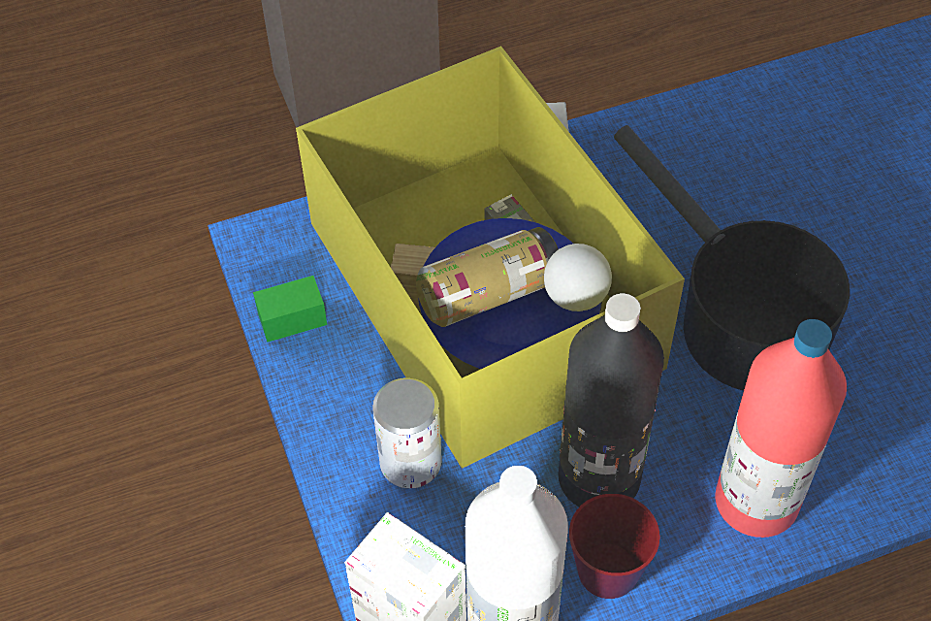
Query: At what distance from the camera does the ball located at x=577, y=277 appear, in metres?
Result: 1.45
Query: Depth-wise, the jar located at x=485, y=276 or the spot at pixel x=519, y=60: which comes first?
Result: jar located at x=485, y=276
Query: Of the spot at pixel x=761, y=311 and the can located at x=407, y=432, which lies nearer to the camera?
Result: can located at x=407, y=432
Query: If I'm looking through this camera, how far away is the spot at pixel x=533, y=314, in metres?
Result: 1.54
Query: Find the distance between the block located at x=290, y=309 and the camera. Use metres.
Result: 1.57
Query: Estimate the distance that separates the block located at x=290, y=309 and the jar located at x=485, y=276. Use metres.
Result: 0.24
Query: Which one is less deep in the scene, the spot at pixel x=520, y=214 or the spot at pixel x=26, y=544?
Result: spot at pixel x=520, y=214
